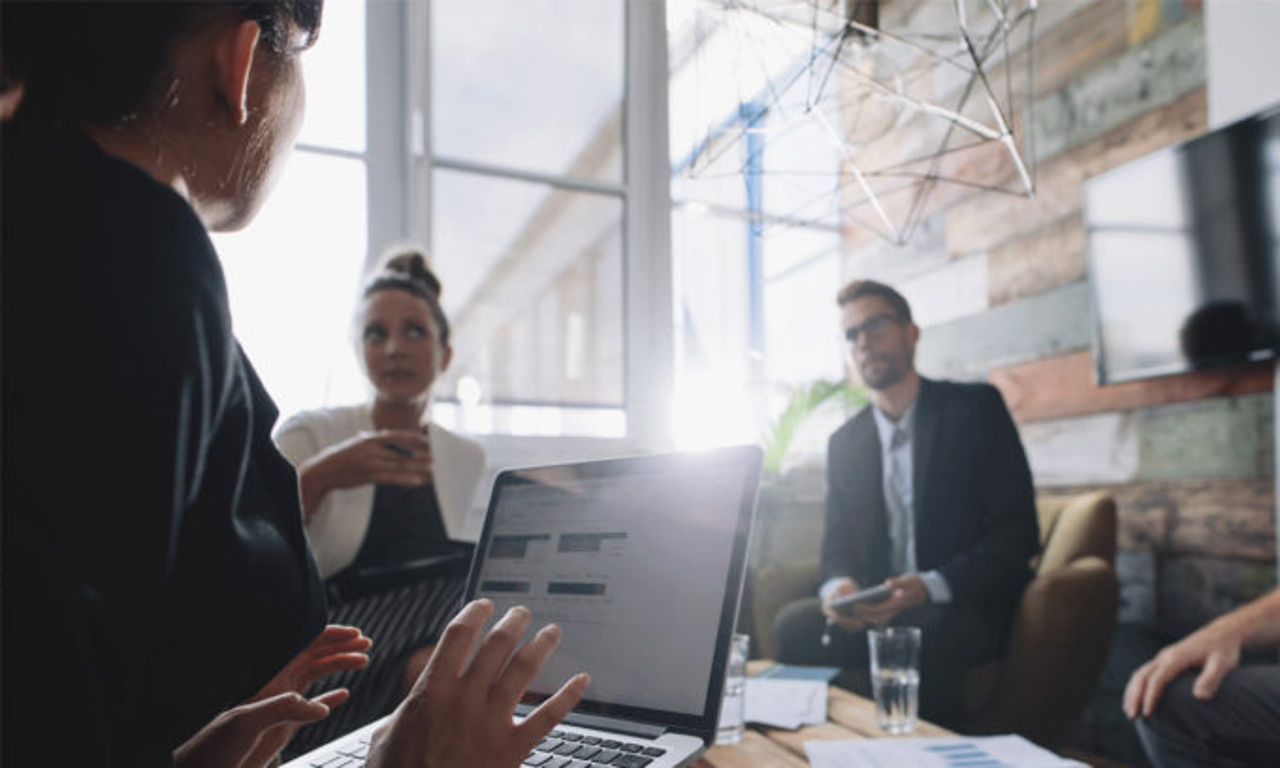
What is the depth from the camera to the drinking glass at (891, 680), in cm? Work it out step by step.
Opposite edges: (894, 627), (894, 734)
Physical size across the view ≈ 16.7 cm
Apparent size = 734 − 627 = 107 px
Focal length ≈ 810 px
Distance from the camera = focal length × physical size ÷ apparent size = 810 × 16.7 ÷ 107 = 126.4 cm
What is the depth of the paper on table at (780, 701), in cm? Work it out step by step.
Opposite edges: (744, 702), (827, 706)
Physical size across the view ≈ 14.0 cm
Apparent size = √((827 − 744)² + (706 − 702)²) = 83 px
Distance from the camera = focal length × physical size ÷ apparent size = 810 × 14.0 ÷ 83 = 136.6 cm
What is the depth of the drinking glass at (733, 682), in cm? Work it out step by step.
Opposite edges: (744, 634), (728, 744)
Physical size across the view ≈ 16.2 cm
Apparent size = √((744 − 728)² + (744 − 634)²) = 111 px
Distance from the camera = focal length × physical size ÷ apparent size = 810 × 16.2 ÷ 111 = 118.2 cm
